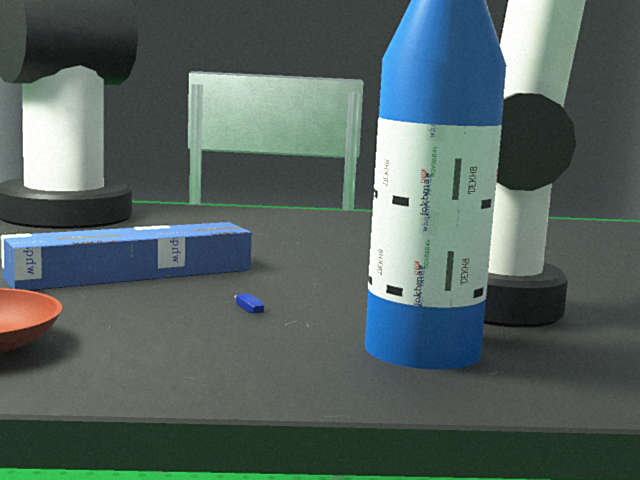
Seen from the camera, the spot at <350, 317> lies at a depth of 0.644 metres.
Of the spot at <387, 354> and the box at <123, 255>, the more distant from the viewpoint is the box at <123, 255>.
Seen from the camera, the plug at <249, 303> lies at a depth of 0.641 metres.
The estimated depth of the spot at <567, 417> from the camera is 0.480 metres.
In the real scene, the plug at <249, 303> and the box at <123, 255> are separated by 0.128 metres, point to point.
